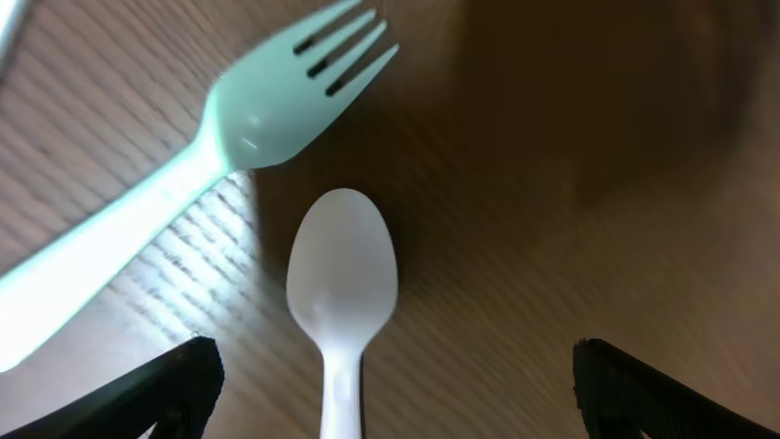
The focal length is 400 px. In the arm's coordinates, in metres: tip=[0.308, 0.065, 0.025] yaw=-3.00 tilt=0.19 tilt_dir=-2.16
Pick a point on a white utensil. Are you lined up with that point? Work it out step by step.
White utensil: pixel (343, 273)
Where the gripper would land: (375, 288)
Error right in the picture ~ -0.010 m
Error up in the picture ~ 0.006 m
Picture right, in the arm's axes = (cos(yaw), sin(yaw)) = (cos(-3.00), sin(-3.00)) = (-0.990, -0.141)
Picture up, in the arm's axes = (-sin(yaw), cos(yaw)) = (0.141, -0.990)
Move = error right * picture right + error up * picture up = -0.010 * (-0.990, -0.141) + 0.006 * (0.141, -0.990) = (0.011, -0.005) m
Goal = tip + move = (0.308, 0.065) + (0.011, -0.005) = (0.319, 0.060) m
Distance to move = sqrt(0.011**2 + (-0.005)**2) = 0.012 m
Lined up (within 0.02 m)? 0.012 < 0.02, so yes
